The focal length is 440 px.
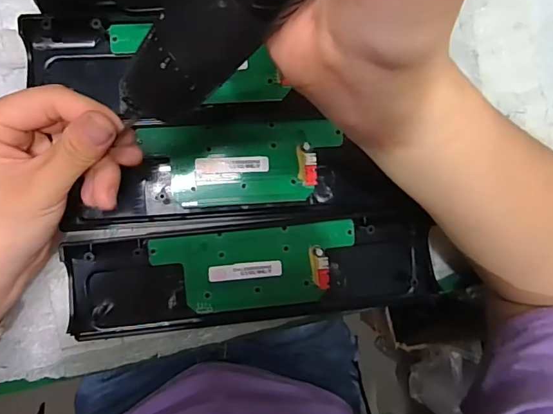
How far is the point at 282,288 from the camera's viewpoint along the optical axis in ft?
0.979

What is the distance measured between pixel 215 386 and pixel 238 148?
0.804ft

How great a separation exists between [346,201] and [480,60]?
14.1cm

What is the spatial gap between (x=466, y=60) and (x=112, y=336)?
1.032 ft

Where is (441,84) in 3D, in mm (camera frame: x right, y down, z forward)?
(56, -42, 157)

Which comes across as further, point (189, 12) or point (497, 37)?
point (497, 37)

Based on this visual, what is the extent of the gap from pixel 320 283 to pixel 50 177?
183mm

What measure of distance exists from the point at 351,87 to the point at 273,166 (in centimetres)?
14.7

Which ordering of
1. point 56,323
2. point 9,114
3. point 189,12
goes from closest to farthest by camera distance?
point 189,12, point 9,114, point 56,323

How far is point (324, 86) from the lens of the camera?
0.521 ft

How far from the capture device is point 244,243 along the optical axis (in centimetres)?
29.2

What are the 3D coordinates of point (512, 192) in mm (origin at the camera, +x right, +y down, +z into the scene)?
(106, -7, 212)

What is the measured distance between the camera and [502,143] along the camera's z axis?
0.665 feet

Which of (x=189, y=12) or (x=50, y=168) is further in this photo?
(x=50, y=168)

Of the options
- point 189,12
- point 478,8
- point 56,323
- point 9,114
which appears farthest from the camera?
point 478,8

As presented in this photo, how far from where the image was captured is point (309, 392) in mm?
449

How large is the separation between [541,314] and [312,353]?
0.254 metres

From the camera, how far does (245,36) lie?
5.82 inches

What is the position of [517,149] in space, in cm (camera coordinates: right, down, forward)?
(10.8, -2.6, 21.2)

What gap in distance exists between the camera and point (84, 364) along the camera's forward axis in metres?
0.286

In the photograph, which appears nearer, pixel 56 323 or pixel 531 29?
pixel 56 323

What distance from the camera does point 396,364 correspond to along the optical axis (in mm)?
1162

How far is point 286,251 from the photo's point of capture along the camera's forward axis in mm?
298
